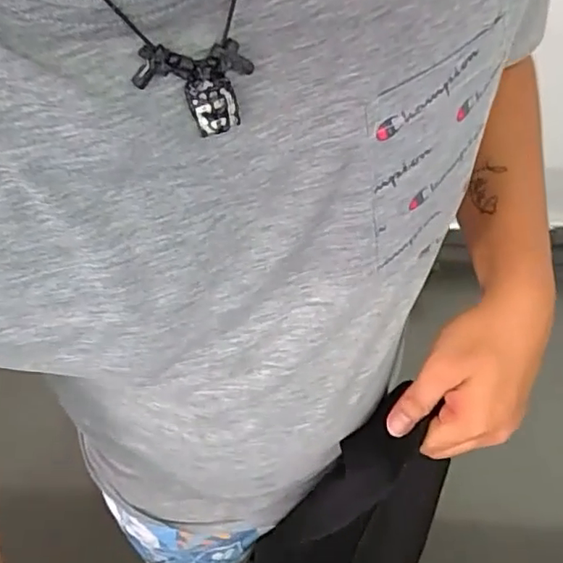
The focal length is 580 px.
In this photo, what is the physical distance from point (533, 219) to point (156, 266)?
0.966 ft

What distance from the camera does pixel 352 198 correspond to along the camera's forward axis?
0.267 m

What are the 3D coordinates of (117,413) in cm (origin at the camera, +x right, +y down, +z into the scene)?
(-11.0, 8.8, 38.6)

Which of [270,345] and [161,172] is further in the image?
[270,345]

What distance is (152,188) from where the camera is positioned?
22.5cm

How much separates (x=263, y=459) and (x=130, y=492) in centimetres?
21.7

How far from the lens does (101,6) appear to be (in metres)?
0.185

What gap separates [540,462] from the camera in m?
2.091

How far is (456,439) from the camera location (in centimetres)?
37.9

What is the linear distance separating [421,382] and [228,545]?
34.8 centimetres

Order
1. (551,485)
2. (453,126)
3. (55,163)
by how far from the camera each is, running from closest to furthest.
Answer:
(55,163)
(453,126)
(551,485)

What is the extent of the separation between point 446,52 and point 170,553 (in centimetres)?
56.5

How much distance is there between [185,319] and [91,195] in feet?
0.246

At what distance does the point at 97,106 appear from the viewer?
0.196 m

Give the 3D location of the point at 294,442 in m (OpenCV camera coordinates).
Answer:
(0.009, 0.107, 0.383)

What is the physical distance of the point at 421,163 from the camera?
269 millimetres

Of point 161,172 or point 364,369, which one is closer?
point 161,172

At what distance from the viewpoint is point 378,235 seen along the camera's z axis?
0.935ft

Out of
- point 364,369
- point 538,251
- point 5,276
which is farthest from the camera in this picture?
point 538,251

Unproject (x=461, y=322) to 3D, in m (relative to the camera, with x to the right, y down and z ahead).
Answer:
(0.122, 0.027, 0.390)

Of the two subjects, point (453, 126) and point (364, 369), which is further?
point (364, 369)

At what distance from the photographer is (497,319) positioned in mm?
379

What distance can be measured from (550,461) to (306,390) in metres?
2.056
